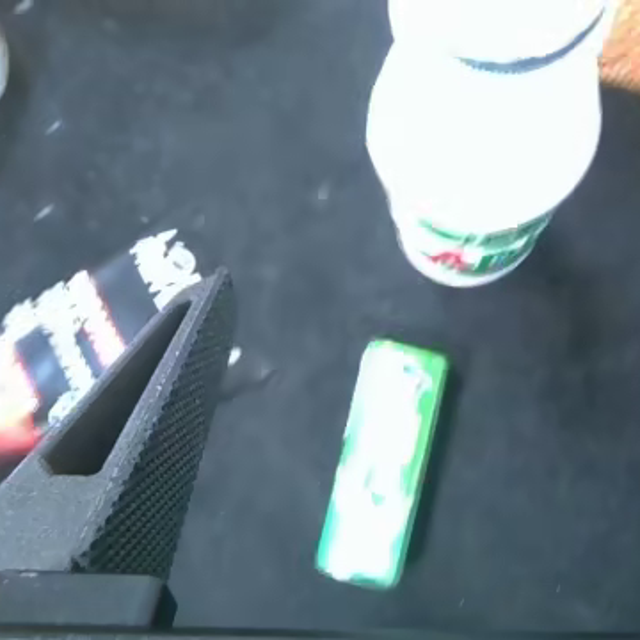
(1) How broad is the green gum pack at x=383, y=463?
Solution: 31 mm
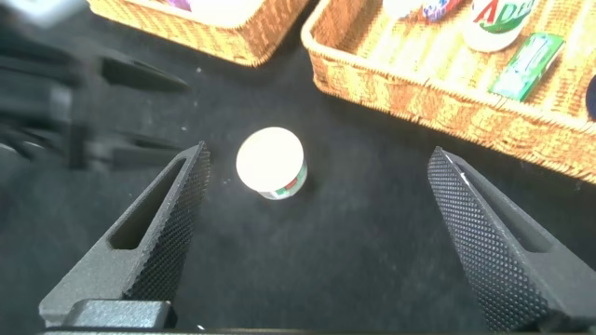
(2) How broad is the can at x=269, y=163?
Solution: 69 mm
